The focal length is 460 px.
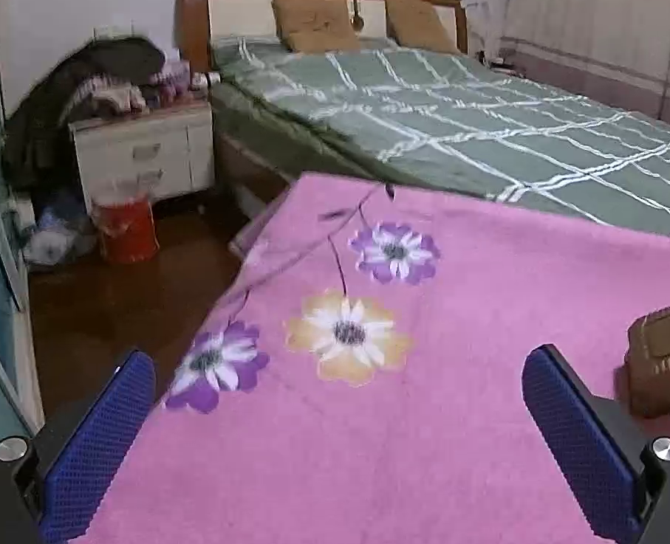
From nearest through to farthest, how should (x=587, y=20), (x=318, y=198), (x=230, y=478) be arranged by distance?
1. (x=230, y=478)
2. (x=318, y=198)
3. (x=587, y=20)

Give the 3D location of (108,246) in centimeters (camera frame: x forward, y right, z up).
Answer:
(155.0, -84.2, 8.0)

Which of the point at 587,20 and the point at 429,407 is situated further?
the point at 587,20

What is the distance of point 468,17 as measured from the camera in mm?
2723

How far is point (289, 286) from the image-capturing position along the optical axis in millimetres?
289

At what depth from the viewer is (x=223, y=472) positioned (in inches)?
7.06

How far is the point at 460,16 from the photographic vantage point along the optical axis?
2618 mm

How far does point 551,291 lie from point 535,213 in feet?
0.316

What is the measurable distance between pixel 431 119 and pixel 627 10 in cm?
220.9

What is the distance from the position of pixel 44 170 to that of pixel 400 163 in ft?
4.390

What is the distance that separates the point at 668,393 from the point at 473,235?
191 mm

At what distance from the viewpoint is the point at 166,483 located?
17.0 cm

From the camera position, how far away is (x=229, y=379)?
22.5cm

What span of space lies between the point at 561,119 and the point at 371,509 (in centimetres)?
182.0

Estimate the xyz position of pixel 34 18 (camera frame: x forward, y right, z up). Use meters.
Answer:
(1.399, -1.294, 1.045)

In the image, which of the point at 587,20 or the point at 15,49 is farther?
the point at 587,20

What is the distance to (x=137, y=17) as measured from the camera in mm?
1665

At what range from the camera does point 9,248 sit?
118.8cm

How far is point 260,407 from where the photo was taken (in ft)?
0.693

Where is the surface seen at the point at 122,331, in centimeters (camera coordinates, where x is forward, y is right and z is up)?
(132.9, -67.0, -19.9)

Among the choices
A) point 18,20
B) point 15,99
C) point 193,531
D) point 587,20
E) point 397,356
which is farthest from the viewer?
point 587,20

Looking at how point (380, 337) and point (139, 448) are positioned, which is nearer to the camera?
point (139, 448)

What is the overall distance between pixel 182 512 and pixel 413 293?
0.625 ft
